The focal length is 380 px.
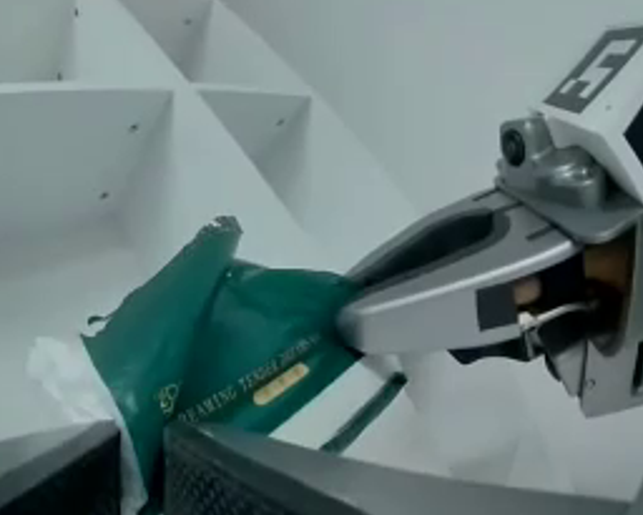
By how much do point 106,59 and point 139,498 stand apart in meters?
0.546

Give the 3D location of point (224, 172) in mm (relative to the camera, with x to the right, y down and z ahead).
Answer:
(-95, -89, 381)

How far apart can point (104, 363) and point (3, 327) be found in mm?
360

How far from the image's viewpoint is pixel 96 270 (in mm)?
445

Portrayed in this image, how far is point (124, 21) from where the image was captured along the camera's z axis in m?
0.408

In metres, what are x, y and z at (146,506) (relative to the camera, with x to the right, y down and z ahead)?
(-0.047, 0.080, 0.100)

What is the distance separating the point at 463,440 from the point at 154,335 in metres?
0.652

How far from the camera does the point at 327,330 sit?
176 millimetres

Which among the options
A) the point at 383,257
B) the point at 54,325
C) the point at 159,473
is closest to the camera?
the point at 159,473

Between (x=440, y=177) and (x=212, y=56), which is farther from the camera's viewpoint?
(x=440, y=177)

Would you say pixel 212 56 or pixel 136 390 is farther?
pixel 212 56

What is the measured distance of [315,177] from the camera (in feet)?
2.138

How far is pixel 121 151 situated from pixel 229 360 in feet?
1.217

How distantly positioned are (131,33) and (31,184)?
9.61 inches

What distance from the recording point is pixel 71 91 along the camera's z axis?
279 millimetres

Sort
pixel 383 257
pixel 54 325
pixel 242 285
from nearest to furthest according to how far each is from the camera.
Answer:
pixel 242 285 < pixel 383 257 < pixel 54 325

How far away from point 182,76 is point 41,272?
1.013 feet

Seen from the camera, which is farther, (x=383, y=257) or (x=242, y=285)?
(x=383, y=257)

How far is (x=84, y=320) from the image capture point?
0.401 m

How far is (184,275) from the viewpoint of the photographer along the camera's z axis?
0.135 metres

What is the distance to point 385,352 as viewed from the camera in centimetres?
17.6

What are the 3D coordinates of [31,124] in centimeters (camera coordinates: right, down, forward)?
(-25.9, -13.0, 26.9)

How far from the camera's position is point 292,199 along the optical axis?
68.3cm
